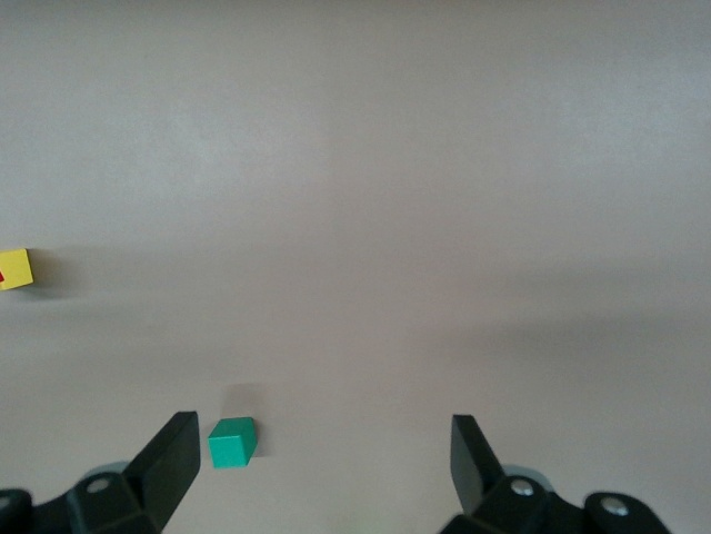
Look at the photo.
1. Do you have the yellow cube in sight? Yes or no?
Yes.
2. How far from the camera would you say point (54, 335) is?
Relative to the camera, point (54, 335) sits at a depth of 62.1 centimeters.
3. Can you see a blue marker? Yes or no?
No.
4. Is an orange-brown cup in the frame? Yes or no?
No.
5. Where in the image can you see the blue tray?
I don't see the blue tray anywhere in the frame.
